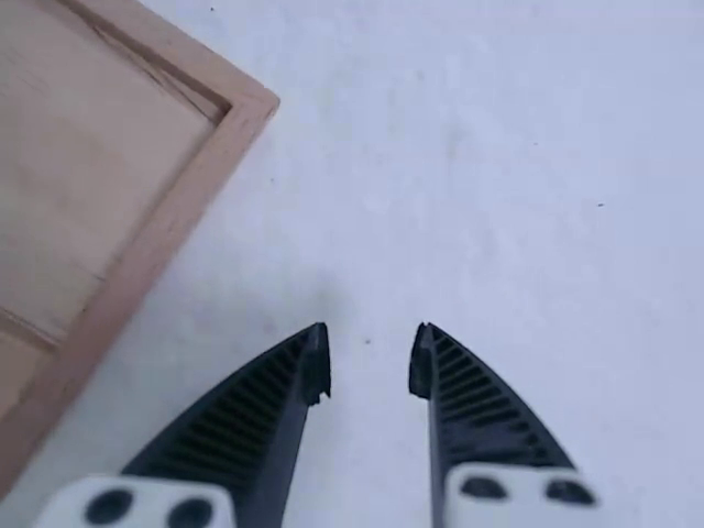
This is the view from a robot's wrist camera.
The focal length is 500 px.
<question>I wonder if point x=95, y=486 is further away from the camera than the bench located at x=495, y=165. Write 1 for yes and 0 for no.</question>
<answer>0</answer>
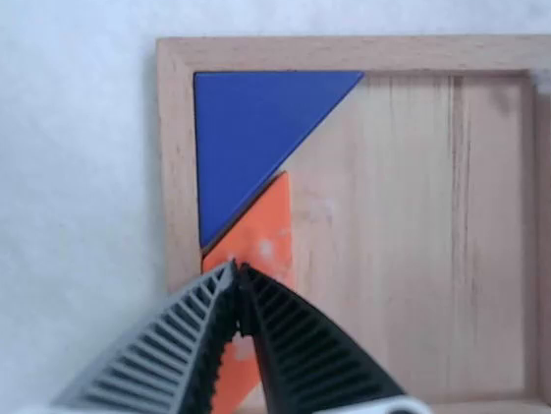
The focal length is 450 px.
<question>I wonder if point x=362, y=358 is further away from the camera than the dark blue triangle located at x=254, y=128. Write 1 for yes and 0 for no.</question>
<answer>0</answer>
